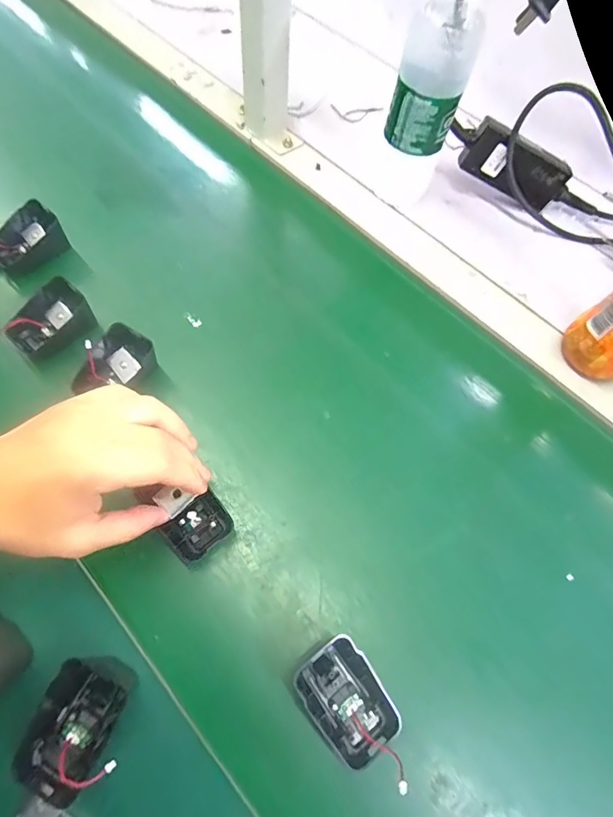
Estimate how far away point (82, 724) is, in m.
0.24
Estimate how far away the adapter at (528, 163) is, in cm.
49.0
